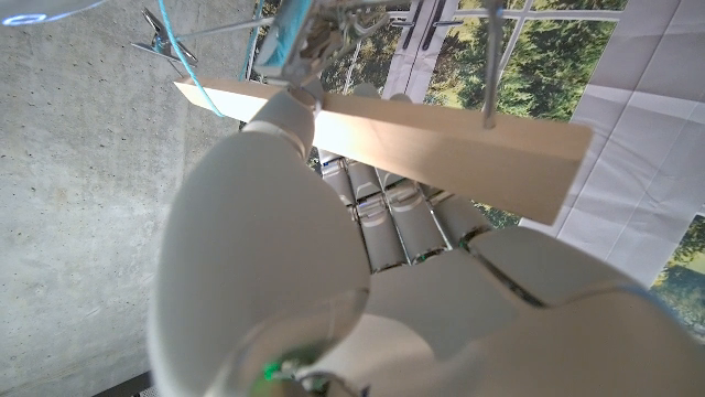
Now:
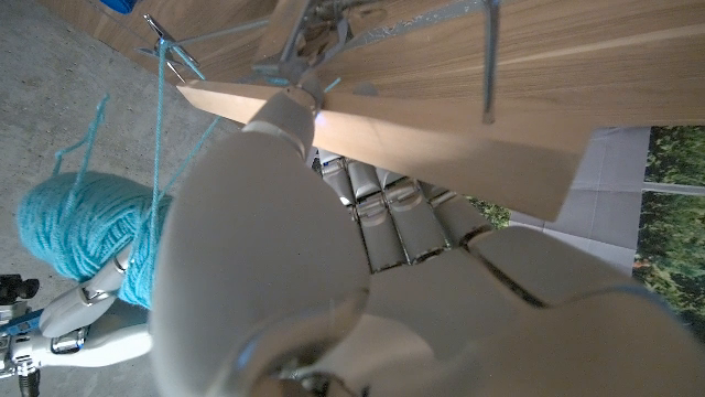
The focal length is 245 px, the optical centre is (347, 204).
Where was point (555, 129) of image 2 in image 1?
moved
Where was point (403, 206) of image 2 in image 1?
moved
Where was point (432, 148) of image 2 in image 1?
moved
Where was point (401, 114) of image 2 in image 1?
moved
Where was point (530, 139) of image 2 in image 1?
moved
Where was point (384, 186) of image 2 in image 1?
moved
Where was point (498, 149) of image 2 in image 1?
moved
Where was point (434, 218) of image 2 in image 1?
moved
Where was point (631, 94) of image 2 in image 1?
out of view
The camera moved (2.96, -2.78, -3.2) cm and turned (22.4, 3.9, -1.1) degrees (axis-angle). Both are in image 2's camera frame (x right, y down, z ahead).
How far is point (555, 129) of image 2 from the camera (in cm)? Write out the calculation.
Same point in image 1: it moved, so can't triangulate
Estimated depth: about 7.2 cm
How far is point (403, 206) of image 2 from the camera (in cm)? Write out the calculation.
Same point in image 1: it moved, so can't triangulate
Estimated depth: about 10.9 cm
